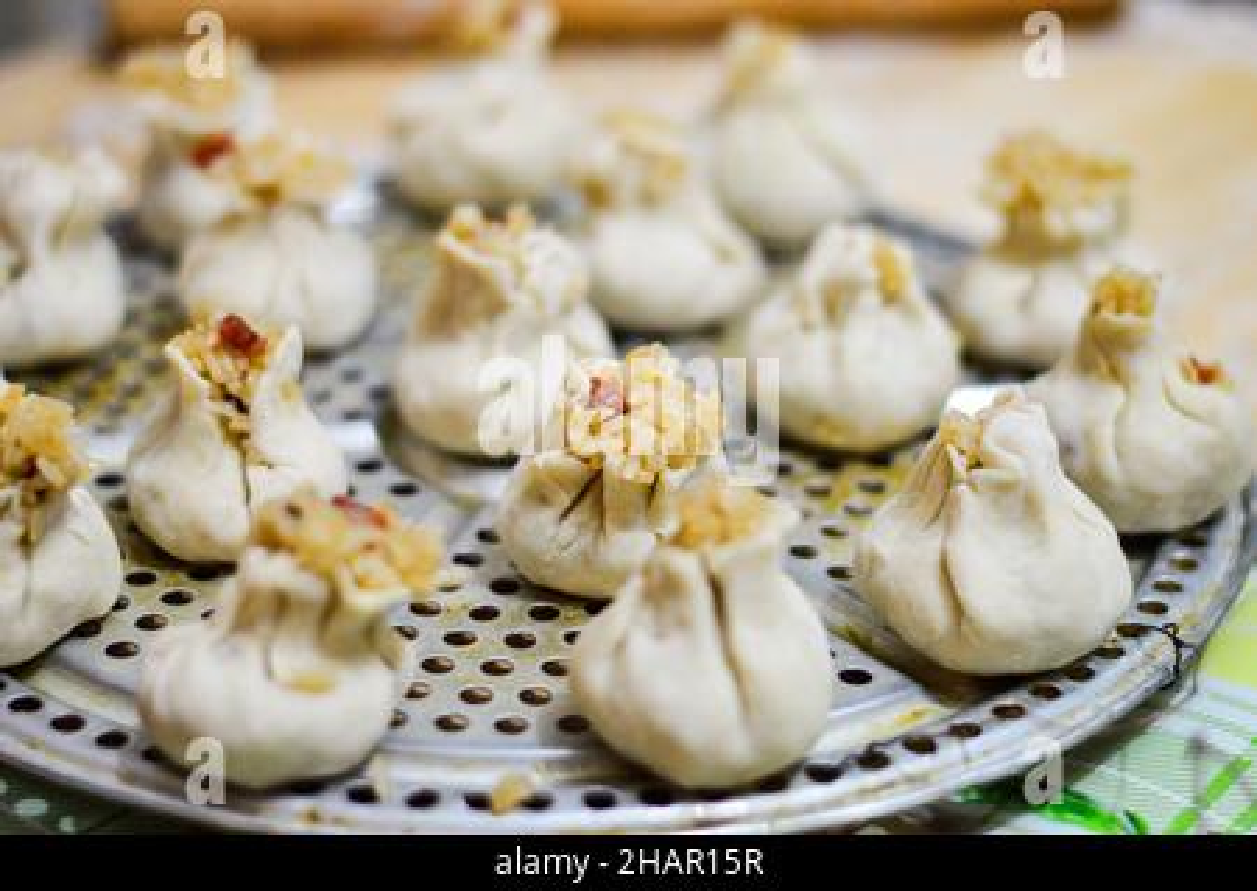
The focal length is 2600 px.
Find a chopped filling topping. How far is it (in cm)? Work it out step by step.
Location: (350, 543)
Edges: (258, 518), (439, 568)
Size in pixels = √((439 - 258)² + (568 - 518)²) = 188 px
True size ≈ 3.3 cm
Distance from the camera = focal length · true size / size in pixels = 2600 · 3.3 / 188 = 45.6 cm
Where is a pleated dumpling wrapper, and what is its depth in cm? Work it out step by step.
Location: (710, 649)
Edges: (685, 786), (741, 490)
Size in pixels = √((741 - 685)² + (786 - 490)²) = 301 px
True size ≈ 5.4 cm
Distance from the camera = focal length · true size / size in pixels = 2600 · 5.4 / 301 = 46.6 cm
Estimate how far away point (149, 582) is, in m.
0.528
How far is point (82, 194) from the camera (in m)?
0.606
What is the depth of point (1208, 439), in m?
0.544
